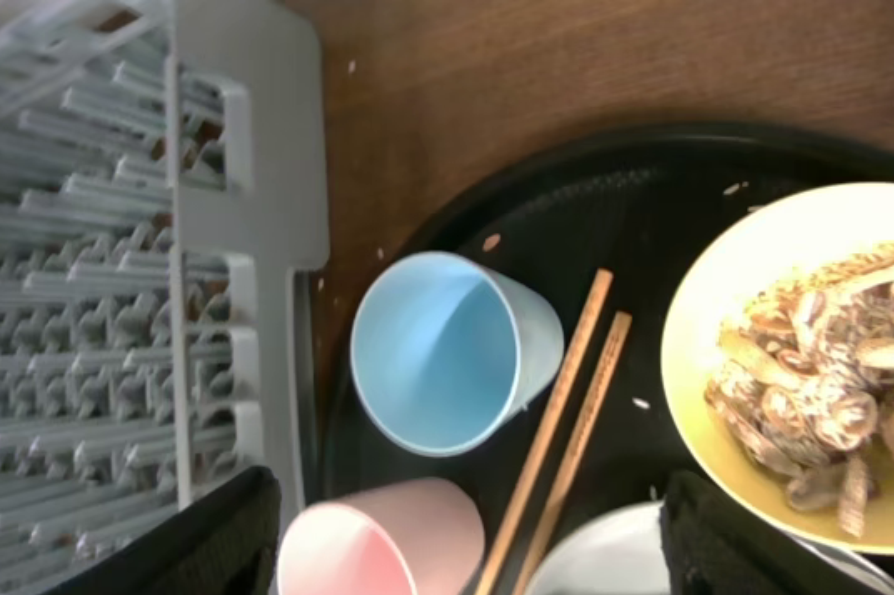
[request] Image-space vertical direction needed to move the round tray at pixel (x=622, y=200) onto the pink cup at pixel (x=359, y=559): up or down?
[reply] Down
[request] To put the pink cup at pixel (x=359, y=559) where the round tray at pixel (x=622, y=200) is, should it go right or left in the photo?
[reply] Right
